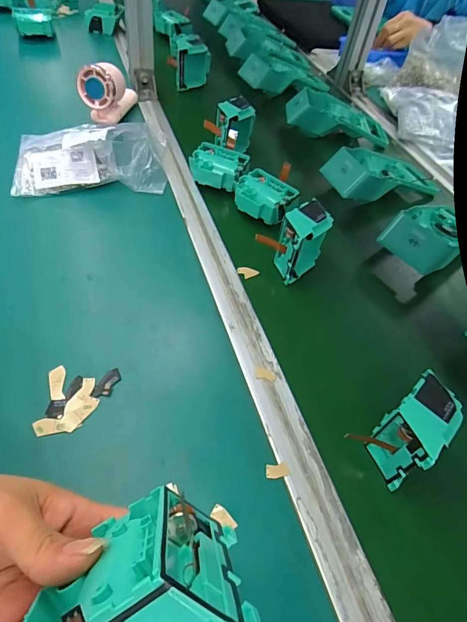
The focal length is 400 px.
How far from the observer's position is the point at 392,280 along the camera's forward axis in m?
0.502

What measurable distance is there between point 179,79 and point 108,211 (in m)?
0.408

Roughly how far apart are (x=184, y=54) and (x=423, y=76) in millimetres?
487

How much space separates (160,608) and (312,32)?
143.5cm

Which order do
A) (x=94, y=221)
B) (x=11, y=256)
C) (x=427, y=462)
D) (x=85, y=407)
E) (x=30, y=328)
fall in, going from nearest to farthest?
(x=427, y=462), (x=85, y=407), (x=30, y=328), (x=11, y=256), (x=94, y=221)

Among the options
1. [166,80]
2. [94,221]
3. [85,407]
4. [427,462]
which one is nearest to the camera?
[427,462]

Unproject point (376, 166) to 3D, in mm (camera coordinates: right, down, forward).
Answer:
(230, -232, 635)

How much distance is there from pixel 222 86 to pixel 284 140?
21.6 cm

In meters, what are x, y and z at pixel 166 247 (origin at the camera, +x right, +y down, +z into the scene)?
(-0.081, -0.077, 0.478)

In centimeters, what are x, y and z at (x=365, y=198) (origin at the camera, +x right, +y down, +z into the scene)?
(19.8, -16.9, 59.1)

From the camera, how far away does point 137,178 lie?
1.762ft

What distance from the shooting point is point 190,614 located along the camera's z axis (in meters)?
0.128

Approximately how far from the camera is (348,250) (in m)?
0.531

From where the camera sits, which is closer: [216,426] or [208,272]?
[216,426]

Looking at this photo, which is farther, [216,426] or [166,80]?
[166,80]

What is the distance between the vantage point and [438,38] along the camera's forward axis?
757mm

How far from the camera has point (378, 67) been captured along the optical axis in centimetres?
86.9

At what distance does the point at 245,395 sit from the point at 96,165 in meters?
0.372

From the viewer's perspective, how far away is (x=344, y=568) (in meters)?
0.286

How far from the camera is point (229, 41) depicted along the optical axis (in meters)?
0.919

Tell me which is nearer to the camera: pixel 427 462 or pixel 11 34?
pixel 427 462

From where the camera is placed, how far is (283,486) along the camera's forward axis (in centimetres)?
31.8

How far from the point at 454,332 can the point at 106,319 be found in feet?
1.283
